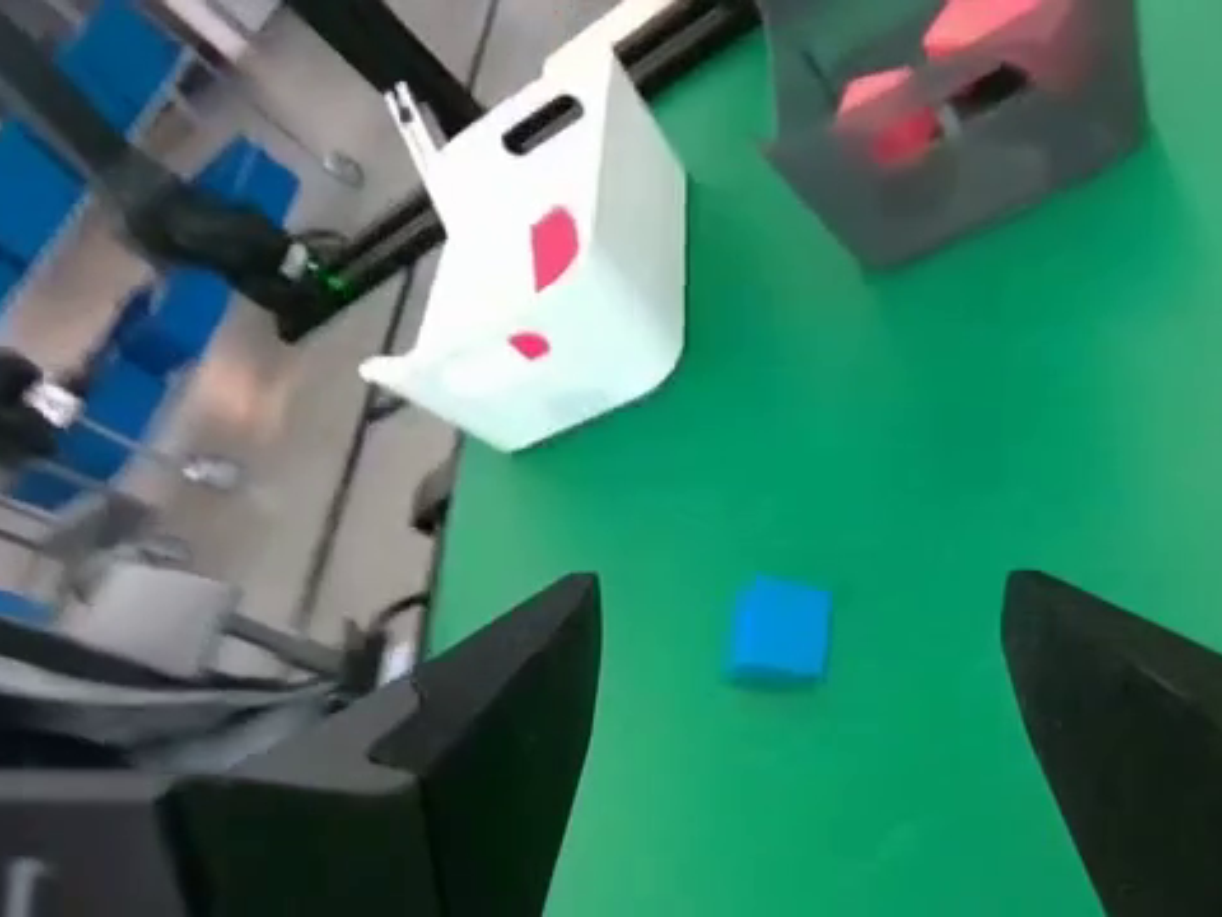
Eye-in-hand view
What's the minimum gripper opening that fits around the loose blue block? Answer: The loose blue block: about 3cm.
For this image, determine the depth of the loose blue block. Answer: Somewhere near 26cm.
